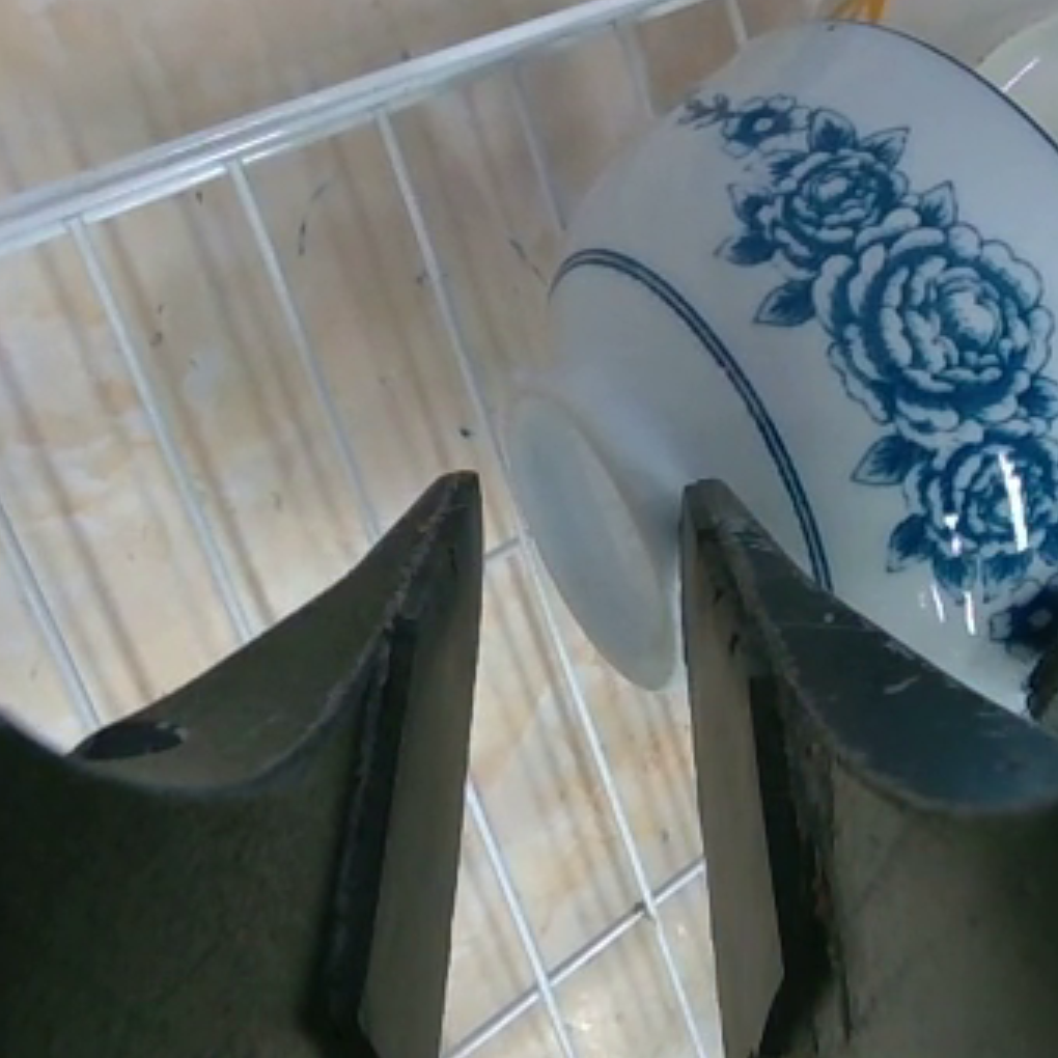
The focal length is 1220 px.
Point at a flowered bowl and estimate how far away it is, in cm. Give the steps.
Pixel: (847, 300)
Endpoints: (645, 138), (1026, 673)
Apparent size = √((1026 - 645)² + (673 - 138)²) = 657 px
Real size ≈ 8.5 cm
Distance = focal length × real size / apparent size = 1220 × 8.5 / 657 = 15.8 cm
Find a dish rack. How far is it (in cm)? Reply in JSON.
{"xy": [79, 543], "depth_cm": 22.9}
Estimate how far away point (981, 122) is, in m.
0.150
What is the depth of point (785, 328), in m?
0.146
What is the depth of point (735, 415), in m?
0.147
